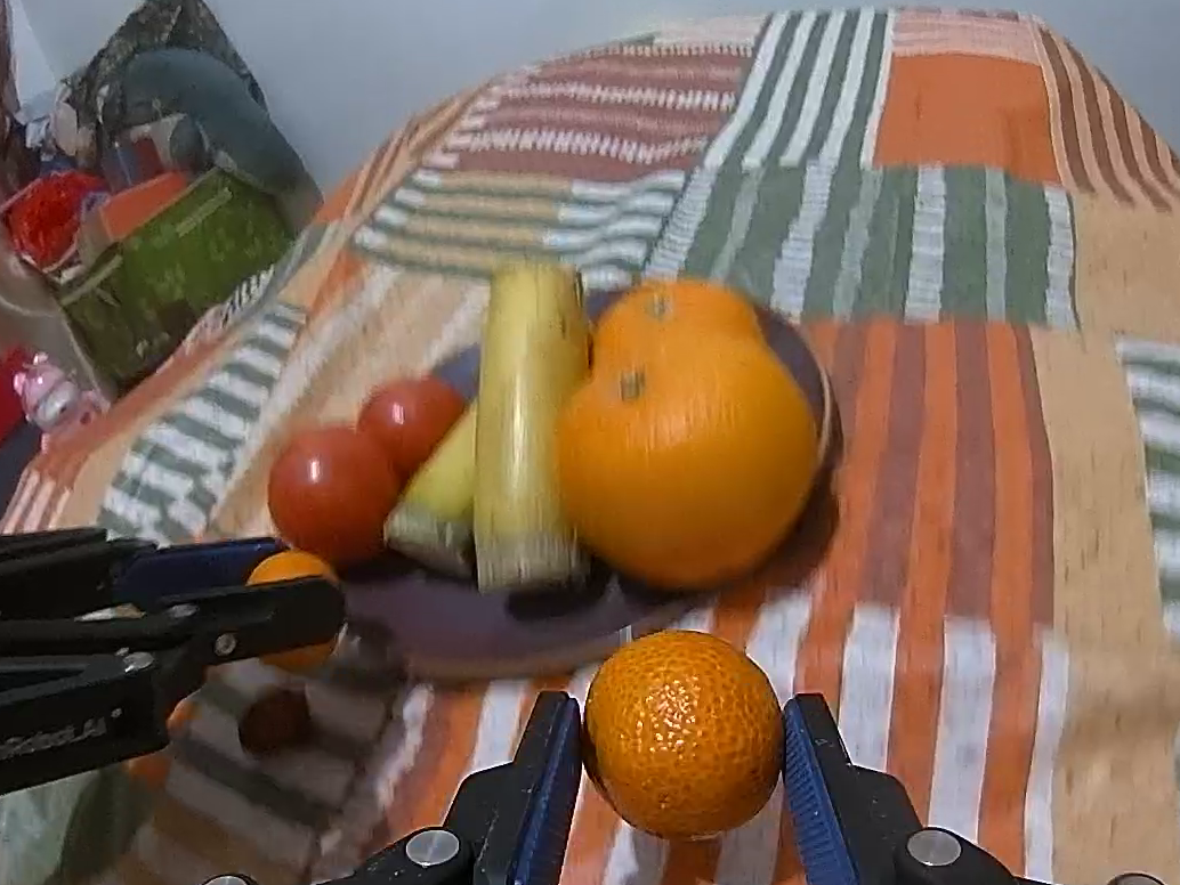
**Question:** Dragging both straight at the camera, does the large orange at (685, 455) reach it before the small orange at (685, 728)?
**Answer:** No.

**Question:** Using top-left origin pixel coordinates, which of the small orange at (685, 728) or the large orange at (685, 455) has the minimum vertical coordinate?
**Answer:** The large orange.

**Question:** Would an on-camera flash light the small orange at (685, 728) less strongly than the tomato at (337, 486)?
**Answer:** No.

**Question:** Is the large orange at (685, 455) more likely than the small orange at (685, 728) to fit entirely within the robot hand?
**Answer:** No.

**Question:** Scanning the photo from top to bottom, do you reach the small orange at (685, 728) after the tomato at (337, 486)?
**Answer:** Yes.

